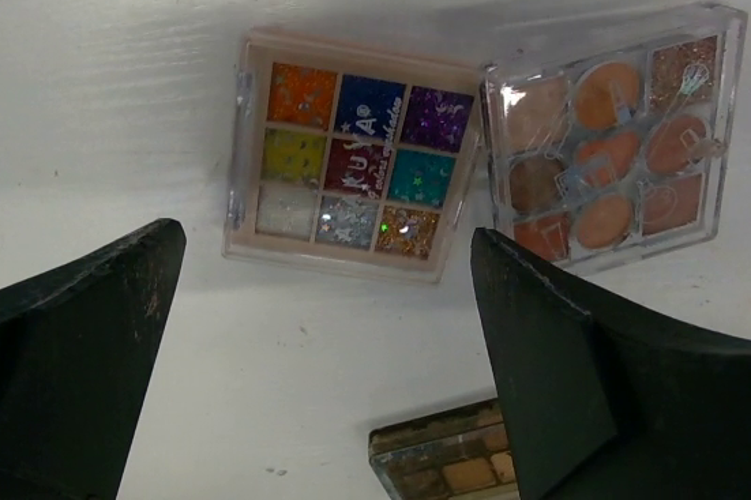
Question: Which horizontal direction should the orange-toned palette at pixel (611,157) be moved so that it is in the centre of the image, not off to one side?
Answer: left

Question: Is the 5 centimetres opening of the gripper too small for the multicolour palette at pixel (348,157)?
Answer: yep

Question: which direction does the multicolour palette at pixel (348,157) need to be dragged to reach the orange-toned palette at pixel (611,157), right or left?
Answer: right

